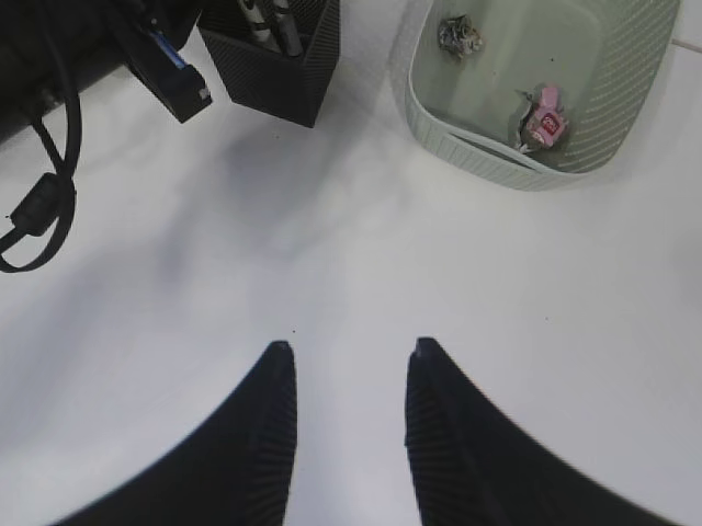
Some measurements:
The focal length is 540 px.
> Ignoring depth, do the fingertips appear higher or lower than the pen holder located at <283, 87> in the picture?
lower
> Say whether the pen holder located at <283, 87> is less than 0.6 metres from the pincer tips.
yes
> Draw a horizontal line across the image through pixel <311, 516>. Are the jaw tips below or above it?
above
